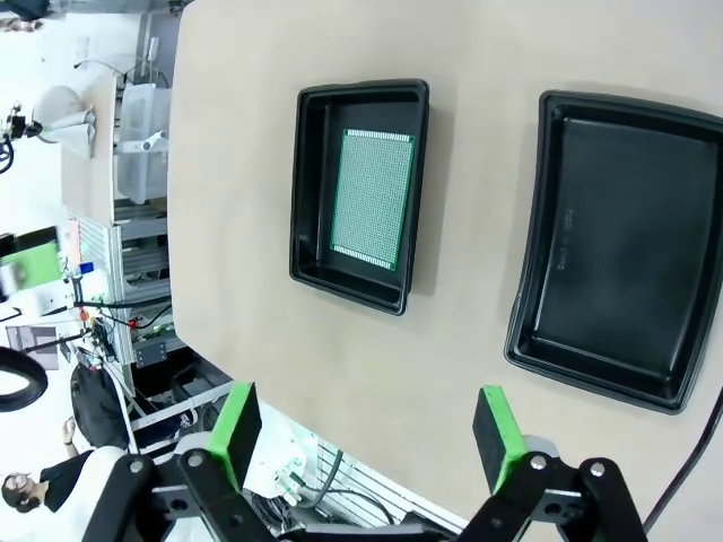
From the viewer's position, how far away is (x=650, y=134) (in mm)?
208

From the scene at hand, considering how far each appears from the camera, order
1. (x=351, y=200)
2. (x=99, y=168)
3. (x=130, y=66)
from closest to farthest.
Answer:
(x=351, y=200)
(x=99, y=168)
(x=130, y=66)

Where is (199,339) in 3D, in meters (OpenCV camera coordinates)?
(-0.270, 0.097, 0.637)

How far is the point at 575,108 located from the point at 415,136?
122 mm

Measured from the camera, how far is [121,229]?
141.6cm

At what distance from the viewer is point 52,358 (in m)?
2.13

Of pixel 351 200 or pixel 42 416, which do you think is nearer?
pixel 351 200

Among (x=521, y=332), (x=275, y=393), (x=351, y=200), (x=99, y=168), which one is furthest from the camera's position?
(x=99, y=168)

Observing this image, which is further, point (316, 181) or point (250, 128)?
point (250, 128)

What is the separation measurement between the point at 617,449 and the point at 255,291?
436 mm

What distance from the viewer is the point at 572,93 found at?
214mm

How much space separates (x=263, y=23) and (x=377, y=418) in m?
0.48

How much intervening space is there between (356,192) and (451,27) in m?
0.17

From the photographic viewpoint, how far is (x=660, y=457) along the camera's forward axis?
0.23 m

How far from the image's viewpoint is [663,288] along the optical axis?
22.1 centimetres

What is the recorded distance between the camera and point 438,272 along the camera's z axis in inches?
13.21

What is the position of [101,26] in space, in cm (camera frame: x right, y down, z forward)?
(-197.3, -193.8, 216.7)

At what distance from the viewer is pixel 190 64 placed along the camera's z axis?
20.82 inches

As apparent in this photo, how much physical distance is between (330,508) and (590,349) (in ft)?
2.16

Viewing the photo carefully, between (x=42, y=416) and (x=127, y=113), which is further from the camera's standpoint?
(x=42, y=416)

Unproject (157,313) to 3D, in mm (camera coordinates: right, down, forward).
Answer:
(-991, 156, 1802)

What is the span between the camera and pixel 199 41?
0.51 metres

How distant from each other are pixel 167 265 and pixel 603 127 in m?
2.21
